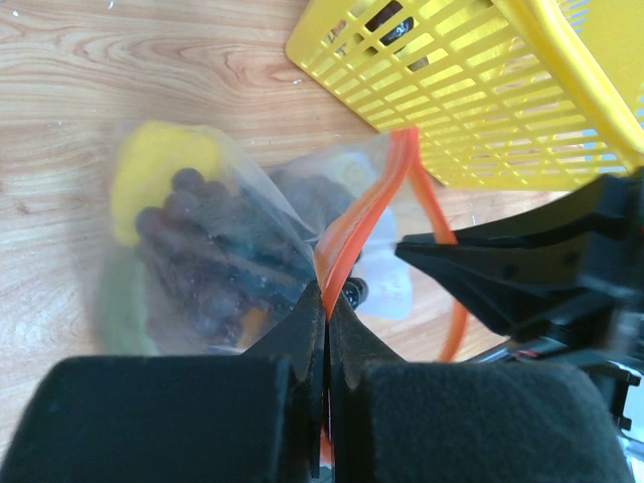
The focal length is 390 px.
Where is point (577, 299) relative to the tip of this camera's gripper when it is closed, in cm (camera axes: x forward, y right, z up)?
(0.2, 9.8, -0.3)

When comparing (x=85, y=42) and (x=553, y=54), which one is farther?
(x=85, y=42)

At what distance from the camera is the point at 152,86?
321 millimetres

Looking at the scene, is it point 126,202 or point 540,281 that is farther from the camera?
point 126,202

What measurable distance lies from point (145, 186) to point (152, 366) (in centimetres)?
31.8

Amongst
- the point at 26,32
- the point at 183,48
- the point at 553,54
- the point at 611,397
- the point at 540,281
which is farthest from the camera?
the point at 611,397

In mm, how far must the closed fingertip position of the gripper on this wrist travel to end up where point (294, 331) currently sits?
54

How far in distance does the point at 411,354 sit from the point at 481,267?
29.3 cm

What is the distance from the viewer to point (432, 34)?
257 millimetres

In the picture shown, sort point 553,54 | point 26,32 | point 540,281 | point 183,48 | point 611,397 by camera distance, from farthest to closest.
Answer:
point 611,397, point 183,48, point 26,32, point 553,54, point 540,281

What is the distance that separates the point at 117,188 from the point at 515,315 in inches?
11.63

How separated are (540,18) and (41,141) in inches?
13.01

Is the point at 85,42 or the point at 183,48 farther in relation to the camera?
the point at 183,48

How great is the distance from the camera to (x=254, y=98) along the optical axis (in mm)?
365

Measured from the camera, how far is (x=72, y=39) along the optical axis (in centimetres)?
29.3

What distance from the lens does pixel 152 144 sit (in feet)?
1.051

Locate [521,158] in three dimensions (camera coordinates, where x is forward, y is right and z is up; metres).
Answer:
(0.341, 0.169, 0.076)

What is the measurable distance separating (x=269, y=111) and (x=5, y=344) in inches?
11.00

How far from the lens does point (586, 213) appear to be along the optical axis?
15.5 cm

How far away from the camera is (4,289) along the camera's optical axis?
0.273m

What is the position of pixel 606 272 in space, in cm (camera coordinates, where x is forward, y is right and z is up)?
(13.8, 9.9, -1.0)

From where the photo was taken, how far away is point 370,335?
0.095 metres

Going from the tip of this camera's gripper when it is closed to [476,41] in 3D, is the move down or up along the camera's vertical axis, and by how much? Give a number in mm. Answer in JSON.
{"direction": "up", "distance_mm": 146}

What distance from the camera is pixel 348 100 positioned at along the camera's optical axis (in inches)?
15.37

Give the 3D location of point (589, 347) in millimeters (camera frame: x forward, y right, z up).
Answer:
(157, 105, -41)

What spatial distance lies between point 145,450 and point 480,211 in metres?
0.542

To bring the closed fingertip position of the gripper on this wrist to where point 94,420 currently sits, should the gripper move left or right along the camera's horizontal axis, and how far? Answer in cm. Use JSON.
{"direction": "left", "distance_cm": 1.8}
